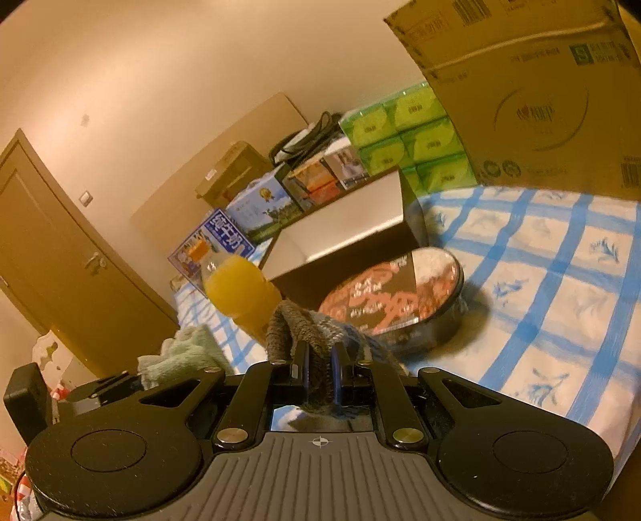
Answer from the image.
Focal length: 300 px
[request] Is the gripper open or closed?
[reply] Mostly closed
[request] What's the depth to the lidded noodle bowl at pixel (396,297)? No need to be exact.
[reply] 36cm
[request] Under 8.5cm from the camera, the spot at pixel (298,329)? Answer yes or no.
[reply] no
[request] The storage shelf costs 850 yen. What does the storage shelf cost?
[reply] The storage shelf costs 850 yen.
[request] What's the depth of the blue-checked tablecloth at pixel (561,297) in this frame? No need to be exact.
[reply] 28cm
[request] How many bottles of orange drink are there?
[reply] Just one
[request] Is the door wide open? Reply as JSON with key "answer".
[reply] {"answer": "no"}
